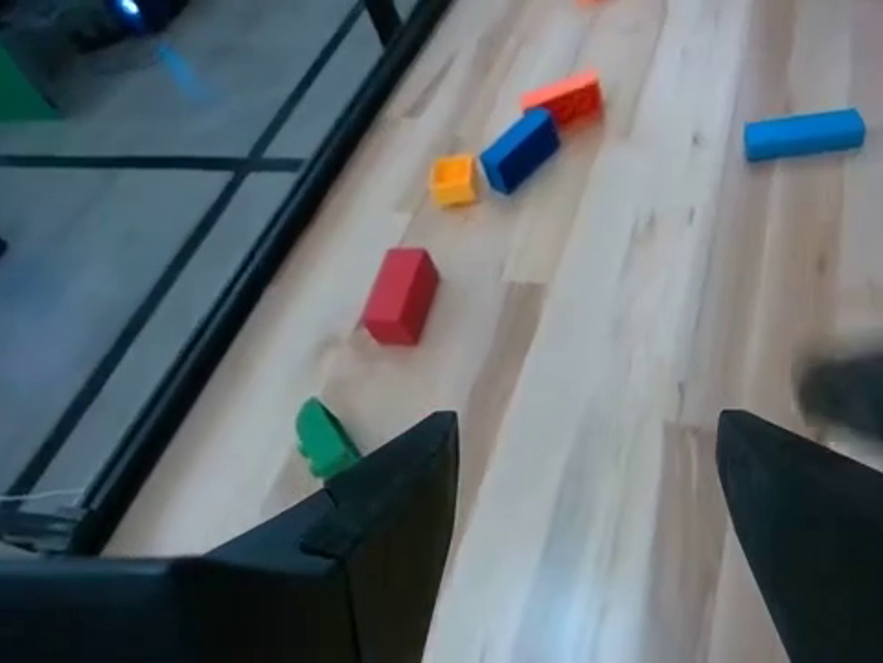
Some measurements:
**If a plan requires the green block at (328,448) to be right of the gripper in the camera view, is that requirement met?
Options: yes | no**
no

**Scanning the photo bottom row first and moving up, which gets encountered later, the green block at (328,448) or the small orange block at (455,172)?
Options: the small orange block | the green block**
the small orange block

